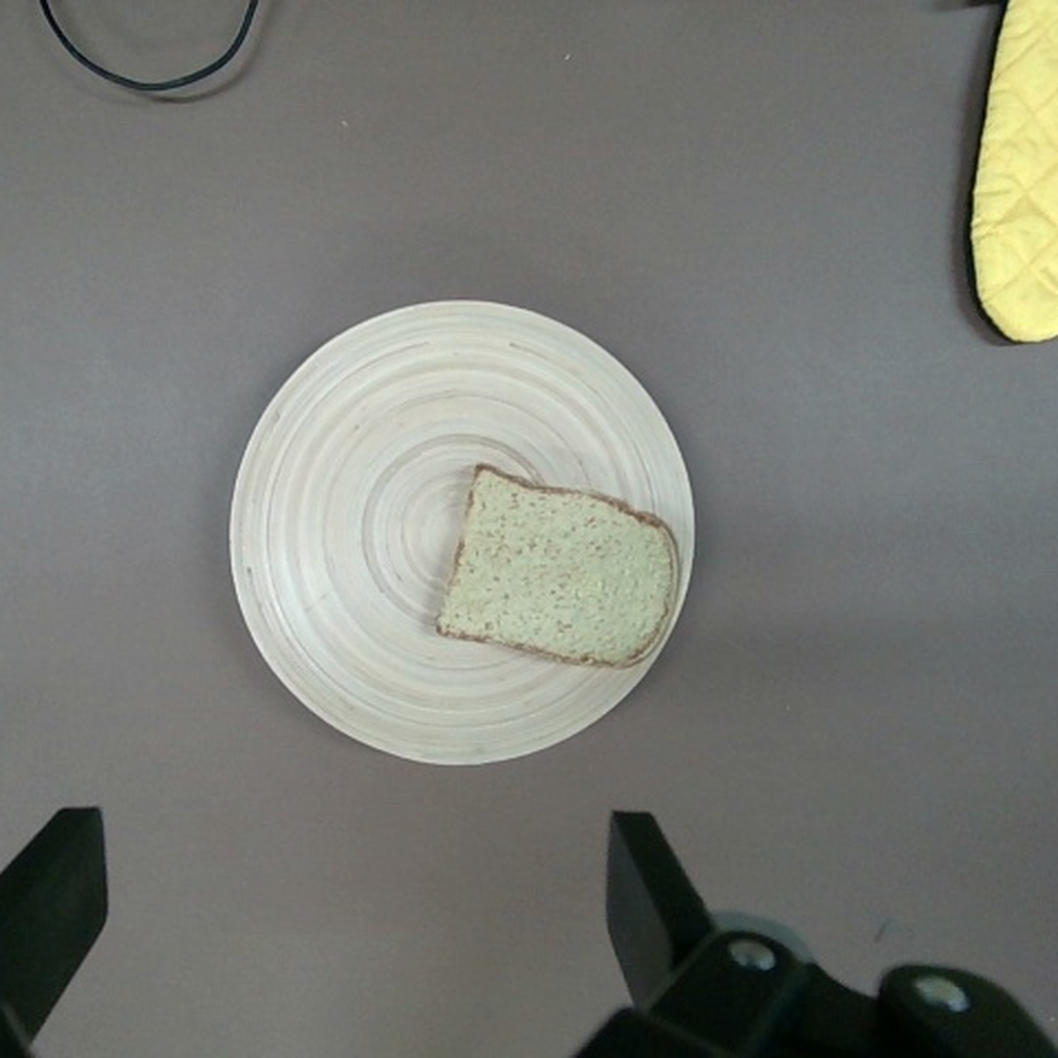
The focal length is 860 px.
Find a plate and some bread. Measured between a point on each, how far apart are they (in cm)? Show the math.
Plate: at (371, 439), depth ≈ 57.5 cm
Bread: at (563, 571), depth ≈ 55.6 cm
Offset across the image ≈ 15.3 cm
Depth offset = 57.5 - 55.6 = 1.9 cm
Distance = sqrt(offset across the image^2 + depth offset^2) = sqrt(15.3^2 + 1.9^2) = 15.4 cm
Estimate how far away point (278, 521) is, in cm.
56.9
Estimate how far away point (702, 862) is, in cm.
61.0
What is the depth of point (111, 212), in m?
0.581
